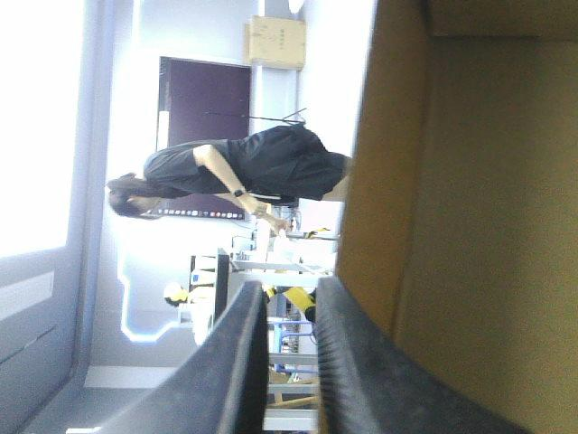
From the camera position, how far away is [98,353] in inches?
167.33

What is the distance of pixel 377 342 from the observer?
8.4 centimetres

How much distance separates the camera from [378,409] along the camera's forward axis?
0.06 m

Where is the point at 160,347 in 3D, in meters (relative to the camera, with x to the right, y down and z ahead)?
(-1.212, 1.486, 4.364)

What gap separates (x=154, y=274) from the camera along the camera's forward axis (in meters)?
4.35

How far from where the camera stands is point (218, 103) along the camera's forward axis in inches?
176.98

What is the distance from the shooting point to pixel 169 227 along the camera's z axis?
4.38m

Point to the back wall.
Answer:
(470, 227)

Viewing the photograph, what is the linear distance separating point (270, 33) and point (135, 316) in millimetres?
3128

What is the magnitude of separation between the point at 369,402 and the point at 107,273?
459.6cm

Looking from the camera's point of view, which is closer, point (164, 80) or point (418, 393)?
point (418, 393)

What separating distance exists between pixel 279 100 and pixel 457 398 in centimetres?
472.3

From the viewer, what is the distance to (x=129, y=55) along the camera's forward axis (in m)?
4.37

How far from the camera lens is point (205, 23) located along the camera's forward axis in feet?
14.94

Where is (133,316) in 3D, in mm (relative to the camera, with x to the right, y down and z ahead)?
(-1459, 1166, 4315)

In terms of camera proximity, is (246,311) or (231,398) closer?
(231,398)

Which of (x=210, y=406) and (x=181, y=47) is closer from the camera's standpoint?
(x=210, y=406)

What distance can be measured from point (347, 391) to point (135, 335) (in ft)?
15.35
